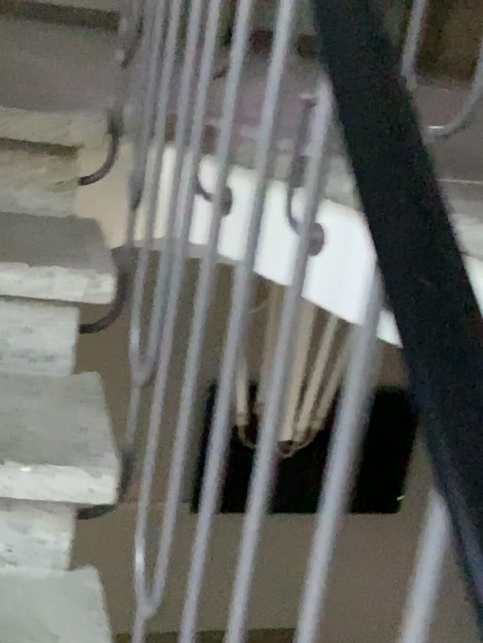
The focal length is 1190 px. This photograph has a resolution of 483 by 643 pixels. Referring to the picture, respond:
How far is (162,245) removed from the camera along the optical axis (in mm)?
1329

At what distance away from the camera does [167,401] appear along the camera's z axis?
120 centimetres

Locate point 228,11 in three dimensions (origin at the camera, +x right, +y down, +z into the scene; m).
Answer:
(-0.01, -0.29, 1.14)

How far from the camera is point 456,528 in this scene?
21.5 inches

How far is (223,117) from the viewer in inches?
46.7

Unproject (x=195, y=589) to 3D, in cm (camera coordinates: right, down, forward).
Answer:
(-4, 24, 104)

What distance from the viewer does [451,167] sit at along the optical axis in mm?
1847

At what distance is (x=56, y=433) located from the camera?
1.48 meters

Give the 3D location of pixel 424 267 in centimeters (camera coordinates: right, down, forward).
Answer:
(9, -3, 60)

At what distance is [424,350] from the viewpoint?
1.91 feet

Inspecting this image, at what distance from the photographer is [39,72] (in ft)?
7.38

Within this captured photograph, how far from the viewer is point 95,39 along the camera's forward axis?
8.40 ft
